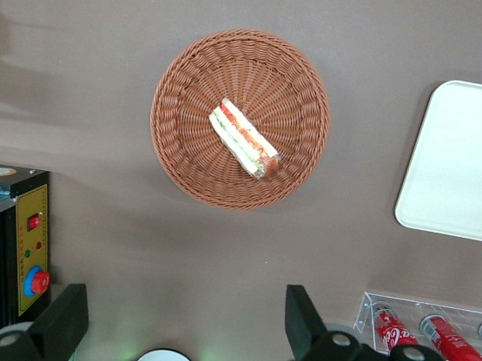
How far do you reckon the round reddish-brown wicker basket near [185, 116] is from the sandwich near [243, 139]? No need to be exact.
approximately 136 millimetres
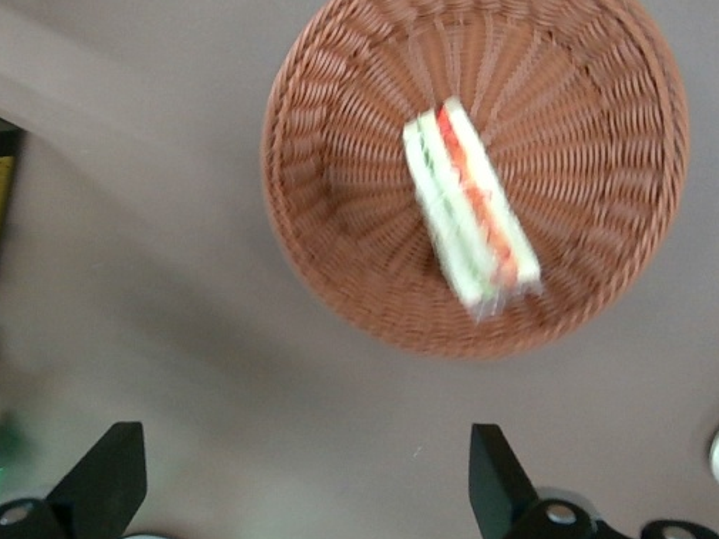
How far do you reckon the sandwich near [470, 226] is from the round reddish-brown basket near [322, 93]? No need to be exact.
approximately 156 millimetres
